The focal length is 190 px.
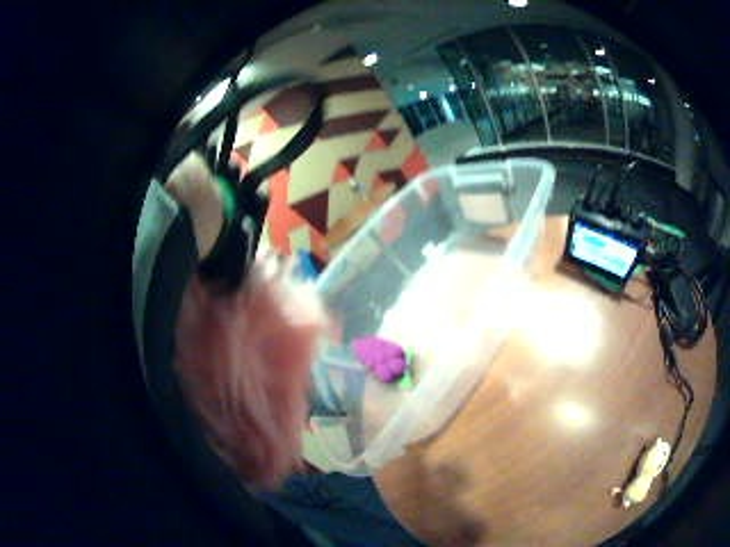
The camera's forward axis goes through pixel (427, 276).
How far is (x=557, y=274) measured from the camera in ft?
0.99

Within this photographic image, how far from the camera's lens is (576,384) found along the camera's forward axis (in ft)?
0.61

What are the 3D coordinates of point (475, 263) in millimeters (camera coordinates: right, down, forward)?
(109, -29, 418)

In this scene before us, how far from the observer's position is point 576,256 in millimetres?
273

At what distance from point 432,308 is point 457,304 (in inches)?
2.30

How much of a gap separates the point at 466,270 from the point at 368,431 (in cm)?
39.9

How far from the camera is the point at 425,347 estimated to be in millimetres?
356

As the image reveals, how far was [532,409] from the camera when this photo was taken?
0.662 ft

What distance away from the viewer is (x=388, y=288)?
0.44 metres

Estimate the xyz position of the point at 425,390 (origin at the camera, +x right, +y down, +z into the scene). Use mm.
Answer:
(-2, 88, 125)

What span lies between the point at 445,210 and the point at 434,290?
208mm

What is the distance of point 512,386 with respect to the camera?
0.795 ft

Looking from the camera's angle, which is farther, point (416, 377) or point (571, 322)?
point (416, 377)

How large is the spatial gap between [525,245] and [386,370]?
0.31 metres

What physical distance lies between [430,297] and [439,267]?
8.2cm

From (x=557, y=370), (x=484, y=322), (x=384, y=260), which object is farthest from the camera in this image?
(x=384, y=260)

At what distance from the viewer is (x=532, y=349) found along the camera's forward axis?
0.850 feet

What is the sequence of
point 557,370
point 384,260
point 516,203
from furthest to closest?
point 384,260 → point 516,203 → point 557,370

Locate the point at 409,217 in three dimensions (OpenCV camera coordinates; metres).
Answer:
(-0.043, -0.135, 0.420)

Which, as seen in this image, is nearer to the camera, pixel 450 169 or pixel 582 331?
pixel 582 331

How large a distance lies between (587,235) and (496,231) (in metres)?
0.22

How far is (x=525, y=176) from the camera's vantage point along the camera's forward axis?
0.26 m

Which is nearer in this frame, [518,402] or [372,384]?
[518,402]
